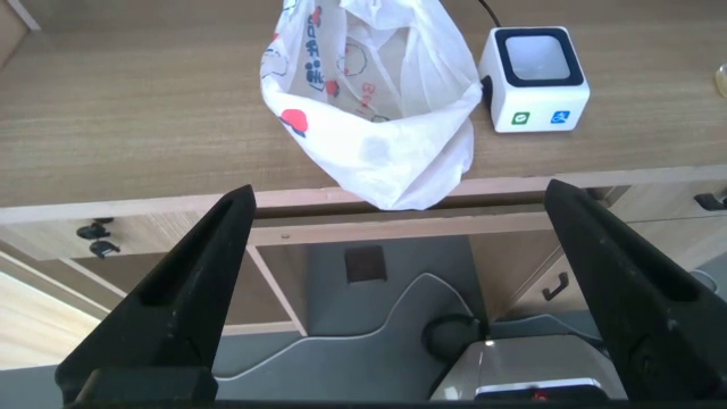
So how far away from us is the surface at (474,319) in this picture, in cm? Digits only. 102.5
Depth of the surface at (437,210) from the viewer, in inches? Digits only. 19.3
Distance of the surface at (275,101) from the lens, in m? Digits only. 0.322
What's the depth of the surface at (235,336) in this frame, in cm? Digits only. 101.4
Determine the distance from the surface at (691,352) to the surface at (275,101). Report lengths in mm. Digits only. 313
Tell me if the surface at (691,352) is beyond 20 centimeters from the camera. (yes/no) no
